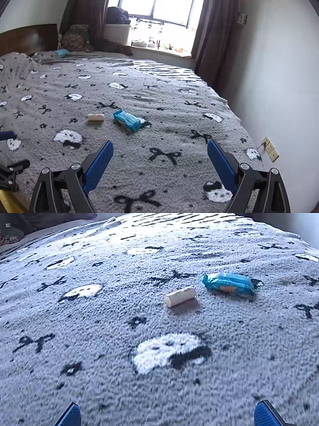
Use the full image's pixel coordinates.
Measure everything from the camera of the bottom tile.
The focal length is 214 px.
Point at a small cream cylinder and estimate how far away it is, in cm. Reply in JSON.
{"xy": [180, 296], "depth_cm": 33.8}
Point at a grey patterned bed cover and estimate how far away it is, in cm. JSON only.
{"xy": [134, 397], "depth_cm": 21.6}
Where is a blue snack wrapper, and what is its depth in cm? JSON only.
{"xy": [228, 285], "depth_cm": 35.8}
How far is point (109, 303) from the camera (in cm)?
35.9
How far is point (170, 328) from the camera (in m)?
0.299
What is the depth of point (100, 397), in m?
0.216
